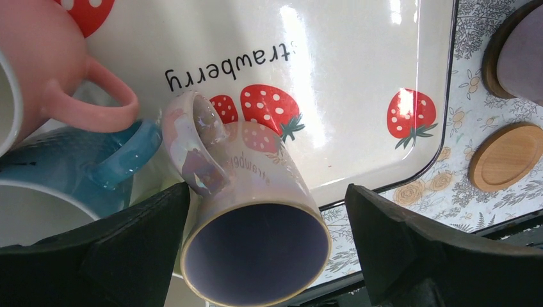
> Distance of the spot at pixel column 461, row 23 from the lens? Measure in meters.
0.235 meters.
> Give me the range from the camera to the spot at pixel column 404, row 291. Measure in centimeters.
8.8 centimeters.
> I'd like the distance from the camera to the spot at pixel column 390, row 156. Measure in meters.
0.286 meters.
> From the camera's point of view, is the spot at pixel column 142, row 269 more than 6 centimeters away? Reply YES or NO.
YES.
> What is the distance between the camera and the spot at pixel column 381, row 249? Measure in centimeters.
10.5 centimeters.
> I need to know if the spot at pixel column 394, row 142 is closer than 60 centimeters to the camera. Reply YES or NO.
YES.
